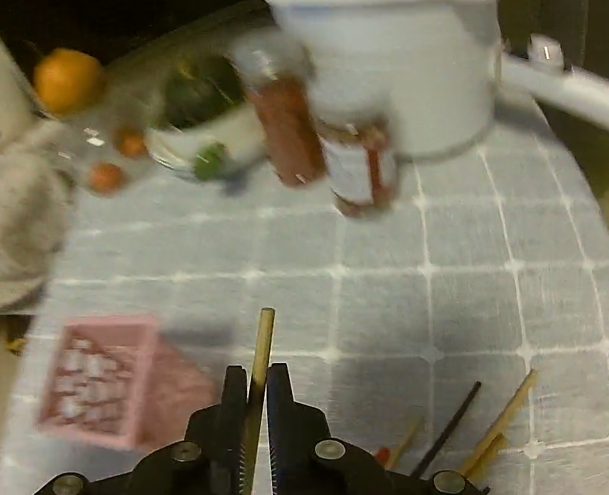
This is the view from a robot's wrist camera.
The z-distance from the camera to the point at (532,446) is 19.6 centimeters.
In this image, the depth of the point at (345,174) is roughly 30.2 centimeters.
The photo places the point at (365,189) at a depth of 31.3 centimeters.
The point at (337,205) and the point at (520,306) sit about 17.9 centimeters from each other.
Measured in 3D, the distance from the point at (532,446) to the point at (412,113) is 27.8 centimeters.
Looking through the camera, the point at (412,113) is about 31.6 centimeters away.
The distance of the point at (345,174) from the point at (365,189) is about 2.4 centimeters.
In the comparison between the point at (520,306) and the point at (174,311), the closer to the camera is the point at (520,306).
